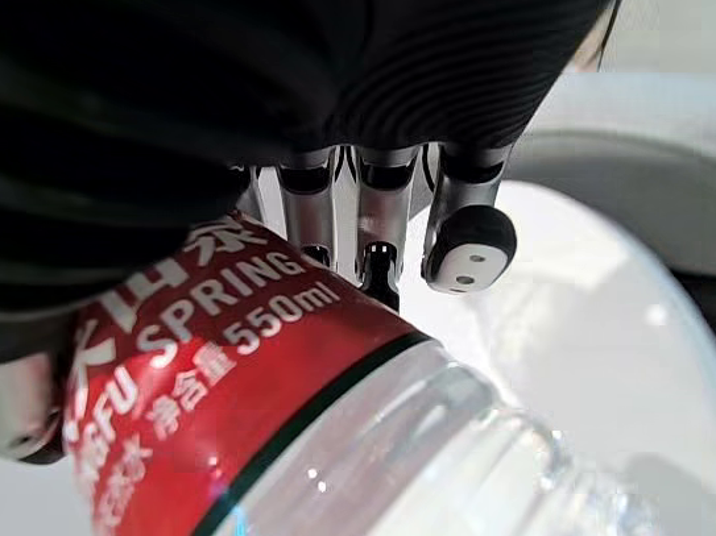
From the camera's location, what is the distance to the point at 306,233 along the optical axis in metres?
0.134

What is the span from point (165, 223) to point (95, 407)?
3.1cm

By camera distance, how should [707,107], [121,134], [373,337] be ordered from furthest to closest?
[707,107], [373,337], [121,134]

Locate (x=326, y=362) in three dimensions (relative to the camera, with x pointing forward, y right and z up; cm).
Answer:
(6.4, -0.5, -1.5)

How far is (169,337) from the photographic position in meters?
0.069

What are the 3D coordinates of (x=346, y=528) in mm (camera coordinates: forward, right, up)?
(52, -2, -35)

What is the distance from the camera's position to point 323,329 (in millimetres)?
67

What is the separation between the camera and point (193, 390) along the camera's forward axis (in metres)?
0.061

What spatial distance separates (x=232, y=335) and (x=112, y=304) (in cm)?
2.6

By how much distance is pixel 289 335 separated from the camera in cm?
6.6

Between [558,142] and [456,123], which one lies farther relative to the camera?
[558,142]

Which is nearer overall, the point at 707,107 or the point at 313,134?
the point at 313,134

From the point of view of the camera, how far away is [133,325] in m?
0.070

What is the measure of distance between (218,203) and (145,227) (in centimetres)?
1.1

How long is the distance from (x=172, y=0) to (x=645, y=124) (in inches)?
11.93

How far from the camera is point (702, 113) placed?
0.818 ft

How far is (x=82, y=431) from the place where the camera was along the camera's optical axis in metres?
0.063

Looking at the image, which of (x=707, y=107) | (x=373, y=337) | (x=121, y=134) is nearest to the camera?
(x=121, y=134)

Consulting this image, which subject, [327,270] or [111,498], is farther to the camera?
[327,270]

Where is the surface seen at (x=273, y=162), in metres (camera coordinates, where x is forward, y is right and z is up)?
(0.063, -0.013, 0.017)

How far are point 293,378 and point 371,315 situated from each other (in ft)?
0.065

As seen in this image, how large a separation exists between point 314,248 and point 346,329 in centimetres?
8.0

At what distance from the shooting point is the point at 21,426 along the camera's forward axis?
65 millimetres
